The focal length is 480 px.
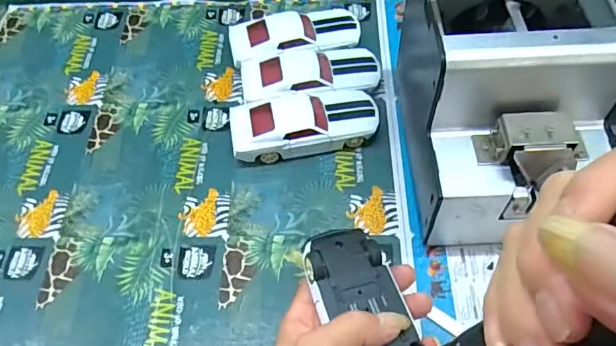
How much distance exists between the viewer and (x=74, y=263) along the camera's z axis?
390mm

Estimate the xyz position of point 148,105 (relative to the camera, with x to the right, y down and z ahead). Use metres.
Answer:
(-0.156, -0.066, 0.475)

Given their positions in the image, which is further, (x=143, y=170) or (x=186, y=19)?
(x=186, y=19)

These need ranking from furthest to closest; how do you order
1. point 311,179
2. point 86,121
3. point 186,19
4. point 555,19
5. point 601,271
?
point 186,19
point 86,121
point 311,179
point 555,19
point 601,271

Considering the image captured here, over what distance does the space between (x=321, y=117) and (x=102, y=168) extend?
0.663ft

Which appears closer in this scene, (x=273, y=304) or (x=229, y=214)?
(x=273, y=304)

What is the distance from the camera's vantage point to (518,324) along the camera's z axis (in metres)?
0.159

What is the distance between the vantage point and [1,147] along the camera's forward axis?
453 millimetres

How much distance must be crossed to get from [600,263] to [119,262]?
1.174 ft

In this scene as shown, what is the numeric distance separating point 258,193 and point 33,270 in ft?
0.622

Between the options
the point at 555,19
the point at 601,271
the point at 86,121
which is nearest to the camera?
the point at 601,271

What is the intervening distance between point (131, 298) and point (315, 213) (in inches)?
6.24

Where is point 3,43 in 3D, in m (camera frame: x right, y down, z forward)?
(-0.334, -0.143, 0.532)

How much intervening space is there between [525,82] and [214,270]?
0.873 ft

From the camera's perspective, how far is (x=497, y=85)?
0.333m

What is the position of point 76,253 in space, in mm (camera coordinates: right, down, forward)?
(-188, 66, 392)

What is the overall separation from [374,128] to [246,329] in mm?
198

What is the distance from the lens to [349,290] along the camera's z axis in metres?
0.310

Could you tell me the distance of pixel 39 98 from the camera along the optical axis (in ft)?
1.602

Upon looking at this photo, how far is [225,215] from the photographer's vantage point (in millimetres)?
407

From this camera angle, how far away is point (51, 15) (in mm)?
549

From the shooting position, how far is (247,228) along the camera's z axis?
1.310 ft

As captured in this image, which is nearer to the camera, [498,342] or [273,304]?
[498,342]
